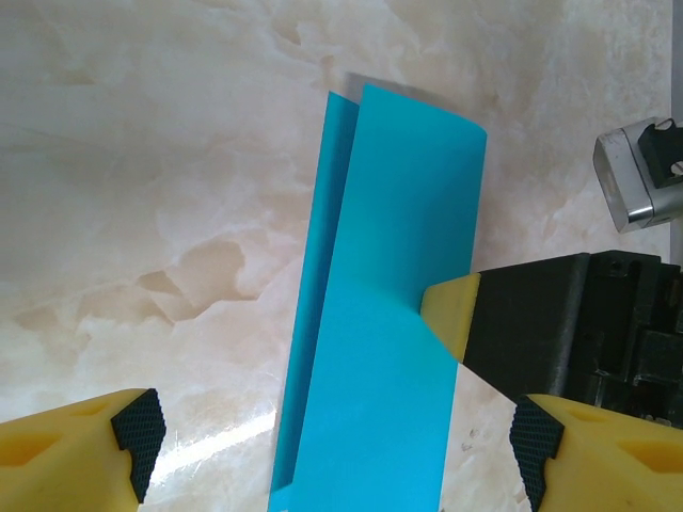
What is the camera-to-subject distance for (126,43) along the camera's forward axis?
14.0 cm

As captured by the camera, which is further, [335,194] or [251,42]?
[335,194]

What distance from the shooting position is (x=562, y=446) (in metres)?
0.08

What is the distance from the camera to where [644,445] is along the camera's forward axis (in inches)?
2.78

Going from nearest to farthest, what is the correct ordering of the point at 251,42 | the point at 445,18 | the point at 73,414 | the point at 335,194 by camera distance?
the point at 73,414 < the point at 251,42 < the point at 335,194 < the point at 445,18

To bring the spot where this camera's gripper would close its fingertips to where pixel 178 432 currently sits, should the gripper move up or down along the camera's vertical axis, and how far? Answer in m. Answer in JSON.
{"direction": "down", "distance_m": 0.031}

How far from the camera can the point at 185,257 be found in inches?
6.10

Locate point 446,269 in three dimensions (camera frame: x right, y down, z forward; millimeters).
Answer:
(59, 5, 220)

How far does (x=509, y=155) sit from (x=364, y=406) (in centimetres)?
19.6

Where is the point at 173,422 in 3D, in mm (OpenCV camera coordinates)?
(-60, 61, 155)

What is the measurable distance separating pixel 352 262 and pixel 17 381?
0.13m

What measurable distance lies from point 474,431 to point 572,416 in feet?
0.71

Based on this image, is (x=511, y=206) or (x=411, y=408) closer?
(x=411, y=408)

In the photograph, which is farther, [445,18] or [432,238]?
[445,18]

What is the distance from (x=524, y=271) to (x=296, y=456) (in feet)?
0.41

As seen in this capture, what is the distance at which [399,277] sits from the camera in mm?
208

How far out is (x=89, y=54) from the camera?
133 millimetres

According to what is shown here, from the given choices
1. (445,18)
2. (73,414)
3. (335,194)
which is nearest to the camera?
(73,414)

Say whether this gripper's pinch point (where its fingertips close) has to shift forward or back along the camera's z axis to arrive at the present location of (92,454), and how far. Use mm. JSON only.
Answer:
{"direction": "back", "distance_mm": 24}

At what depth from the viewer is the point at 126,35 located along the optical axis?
0.457 feet

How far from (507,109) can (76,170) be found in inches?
10.20

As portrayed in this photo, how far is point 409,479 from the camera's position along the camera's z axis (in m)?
0.21

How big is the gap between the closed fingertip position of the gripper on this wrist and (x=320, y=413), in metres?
0.10

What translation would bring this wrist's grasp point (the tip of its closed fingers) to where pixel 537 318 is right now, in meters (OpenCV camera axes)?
(0.071, -0.014, 0.053)

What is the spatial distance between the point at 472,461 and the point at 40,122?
0.29m

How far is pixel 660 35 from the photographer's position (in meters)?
0.46

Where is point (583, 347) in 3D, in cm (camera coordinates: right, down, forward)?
(8.5, 3.0, 14.3)
